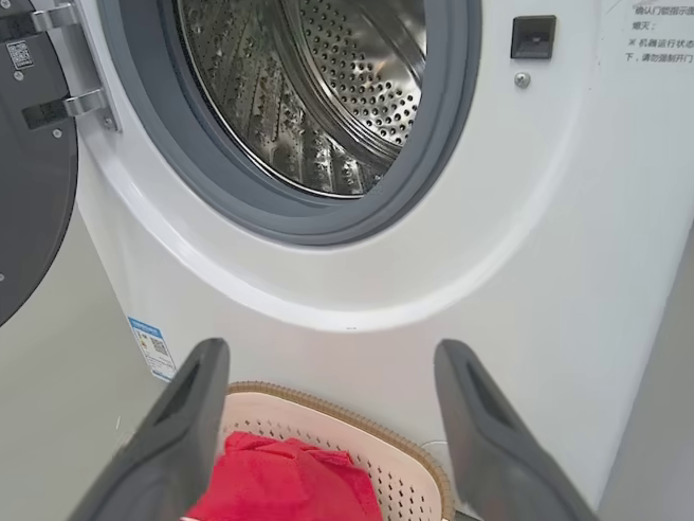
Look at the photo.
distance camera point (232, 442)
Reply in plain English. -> Approximately 52.7 centimeters.
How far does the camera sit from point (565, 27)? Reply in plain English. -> Depth: 28.8 centimeters.
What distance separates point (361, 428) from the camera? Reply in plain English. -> Its depth is about 50.5 centimeters.
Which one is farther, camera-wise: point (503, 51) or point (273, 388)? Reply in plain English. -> Point (273, 388).
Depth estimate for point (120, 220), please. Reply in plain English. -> The depth is 57.9 centimeters.
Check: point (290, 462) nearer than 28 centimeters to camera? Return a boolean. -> false
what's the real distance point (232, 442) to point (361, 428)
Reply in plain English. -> About 13.7 centimeters, straight-line.
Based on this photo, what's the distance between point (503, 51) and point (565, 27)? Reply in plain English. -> My estimate is 3.6 centimeters.
